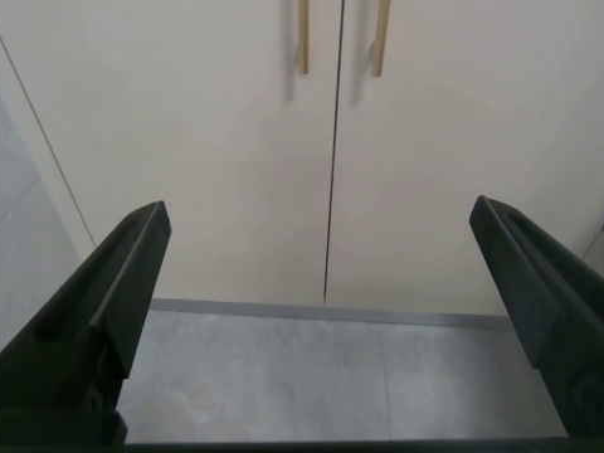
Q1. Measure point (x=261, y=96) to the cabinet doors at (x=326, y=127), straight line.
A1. 0.086 meters

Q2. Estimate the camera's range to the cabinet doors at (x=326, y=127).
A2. 0.498 meters

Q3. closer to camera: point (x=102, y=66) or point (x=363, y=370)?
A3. Point (x=102, y=66)

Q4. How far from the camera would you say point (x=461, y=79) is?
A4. 0.450 meters

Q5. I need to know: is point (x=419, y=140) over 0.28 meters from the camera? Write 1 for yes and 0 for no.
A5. 1

